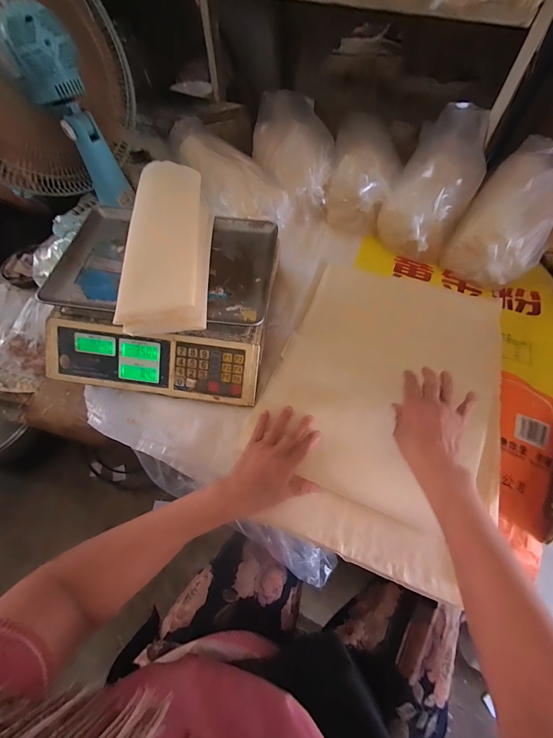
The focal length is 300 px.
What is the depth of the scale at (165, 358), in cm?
51.1
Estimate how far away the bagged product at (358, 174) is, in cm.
65.8
